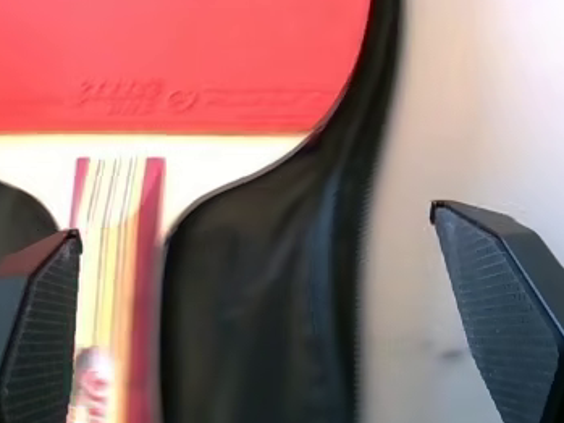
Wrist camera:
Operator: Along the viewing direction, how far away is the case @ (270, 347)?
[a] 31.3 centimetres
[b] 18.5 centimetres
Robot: b
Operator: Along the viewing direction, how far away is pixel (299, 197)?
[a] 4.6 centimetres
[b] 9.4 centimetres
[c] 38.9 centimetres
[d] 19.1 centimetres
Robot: d
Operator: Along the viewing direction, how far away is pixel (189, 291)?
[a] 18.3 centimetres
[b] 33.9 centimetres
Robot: a
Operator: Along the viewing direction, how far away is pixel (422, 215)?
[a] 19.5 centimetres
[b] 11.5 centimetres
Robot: a
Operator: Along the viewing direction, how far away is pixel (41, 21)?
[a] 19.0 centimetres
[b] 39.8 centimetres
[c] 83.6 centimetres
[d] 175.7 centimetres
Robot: a
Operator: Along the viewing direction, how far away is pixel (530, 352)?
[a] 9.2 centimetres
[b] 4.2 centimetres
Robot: a
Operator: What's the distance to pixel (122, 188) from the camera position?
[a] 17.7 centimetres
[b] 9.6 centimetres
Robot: a
